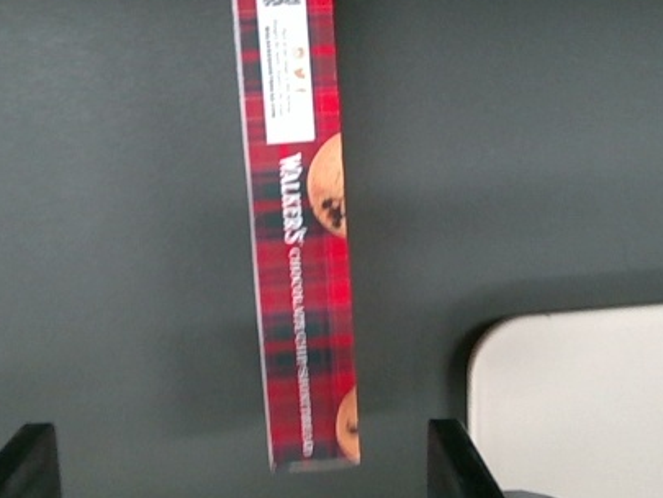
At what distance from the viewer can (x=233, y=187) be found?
34.4 centimetres

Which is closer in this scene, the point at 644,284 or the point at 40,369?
the point at 40,369

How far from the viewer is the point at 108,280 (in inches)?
13.49

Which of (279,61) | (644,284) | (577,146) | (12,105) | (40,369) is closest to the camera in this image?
(279,61)

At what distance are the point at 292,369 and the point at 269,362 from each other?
1.0 cm

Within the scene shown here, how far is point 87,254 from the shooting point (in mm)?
338

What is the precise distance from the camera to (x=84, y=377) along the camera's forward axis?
13.80 inches

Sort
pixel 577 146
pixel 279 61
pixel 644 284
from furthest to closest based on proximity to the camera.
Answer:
pixel 644 284
pixel 577 146
pixel 279 61

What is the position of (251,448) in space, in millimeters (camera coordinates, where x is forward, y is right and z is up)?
(375, -48, -116)

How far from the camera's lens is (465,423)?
0.40 meters

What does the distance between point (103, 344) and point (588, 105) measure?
0.31 m

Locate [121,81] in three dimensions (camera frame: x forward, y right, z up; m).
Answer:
(0.324, -0.111, 0.089)

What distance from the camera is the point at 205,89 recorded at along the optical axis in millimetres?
332

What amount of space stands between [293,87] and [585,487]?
12.51 inches

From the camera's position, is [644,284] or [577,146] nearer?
[577,146]

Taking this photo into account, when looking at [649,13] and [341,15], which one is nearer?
[341,15]

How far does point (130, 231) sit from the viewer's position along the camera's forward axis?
13.37 inches

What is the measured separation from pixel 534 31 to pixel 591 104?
0.176 ft

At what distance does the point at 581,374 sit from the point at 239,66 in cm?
28.1

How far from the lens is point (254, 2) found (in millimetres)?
247

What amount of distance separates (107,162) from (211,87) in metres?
0.07

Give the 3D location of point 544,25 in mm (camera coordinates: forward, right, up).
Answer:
(356, 118, 125)

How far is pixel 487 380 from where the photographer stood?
0.39 metres
